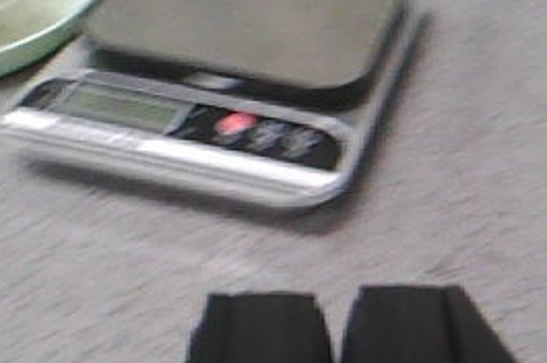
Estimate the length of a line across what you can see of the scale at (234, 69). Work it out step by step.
Real span ≈ 14.1 cm
Edge pixels: (83, 27), (390, 93)
Span in the image = √((390 − 83)² + (93 − 27)²) = 314 px
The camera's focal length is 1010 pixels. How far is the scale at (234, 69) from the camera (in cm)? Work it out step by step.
Depth = focal length × real span ÷ span in the image = 1010 × 14.1 ÷ 314 = 45.4 cm
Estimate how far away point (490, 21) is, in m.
0.558
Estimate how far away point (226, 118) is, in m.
0.425
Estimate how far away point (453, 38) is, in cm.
54.0
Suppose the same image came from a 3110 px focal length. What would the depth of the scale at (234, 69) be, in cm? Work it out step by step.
Depth = focal length × real span ÷ span in the image = 3110 × 14.1 ÷ 314 = 139.7 cm
